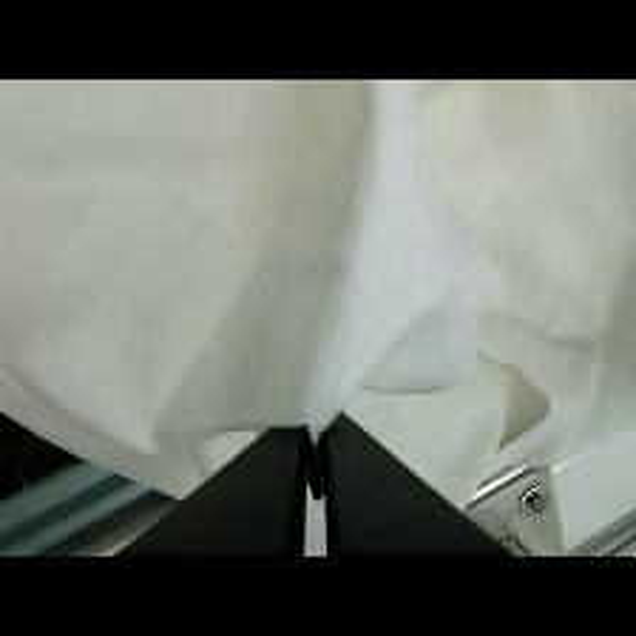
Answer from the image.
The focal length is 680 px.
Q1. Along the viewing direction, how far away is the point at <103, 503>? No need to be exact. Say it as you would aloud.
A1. Twelve inches.

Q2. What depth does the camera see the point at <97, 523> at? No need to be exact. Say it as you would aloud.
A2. Twelve inches.

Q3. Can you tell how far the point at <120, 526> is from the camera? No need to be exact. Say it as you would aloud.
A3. Twelve inches.

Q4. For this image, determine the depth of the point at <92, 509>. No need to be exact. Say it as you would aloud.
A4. Twelve inches.

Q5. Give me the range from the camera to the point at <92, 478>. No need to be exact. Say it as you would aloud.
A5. Eleven inches.

